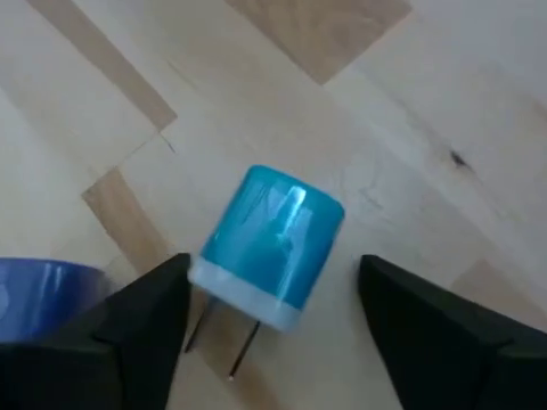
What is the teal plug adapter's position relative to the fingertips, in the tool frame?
Move the gripper 0.4 cm to the left, 2.0 cm up and 2.6 cm back.
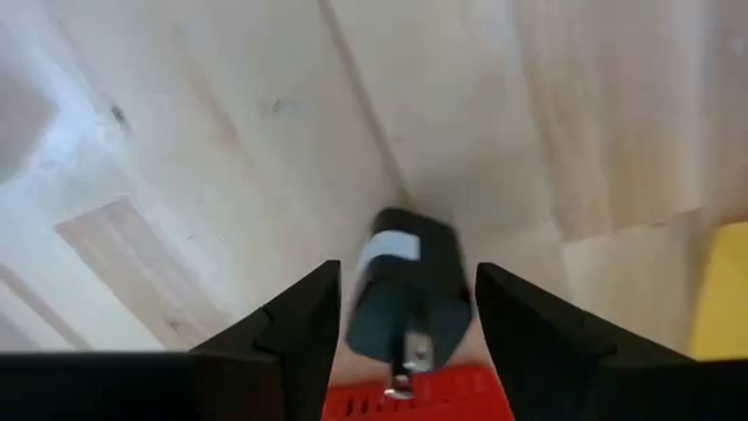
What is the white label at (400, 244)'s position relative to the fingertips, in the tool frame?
Move the gripper 0.3 cm to the left, 0.9 cm up and 0.3 cm forward.
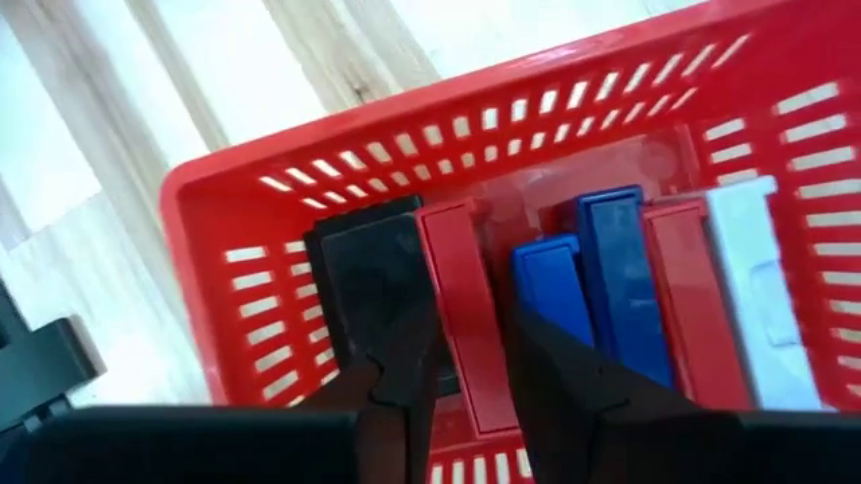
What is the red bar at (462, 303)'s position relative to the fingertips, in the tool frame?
Move the gripper 0.3 cm to the left, 0.8 cm up and 0.7 cm back.
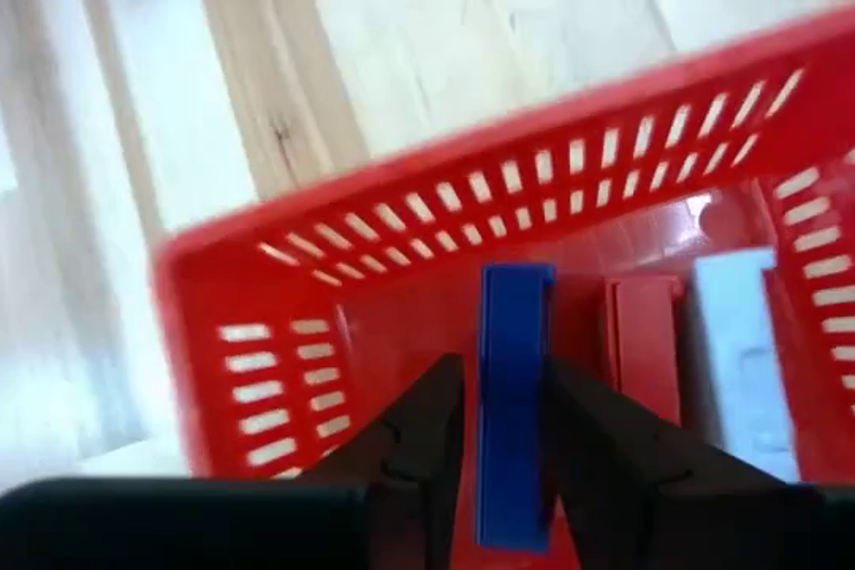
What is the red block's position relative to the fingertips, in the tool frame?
Move the gripper 3.0 cm to the right, 0.5 cm up and 0.5 cm forward.
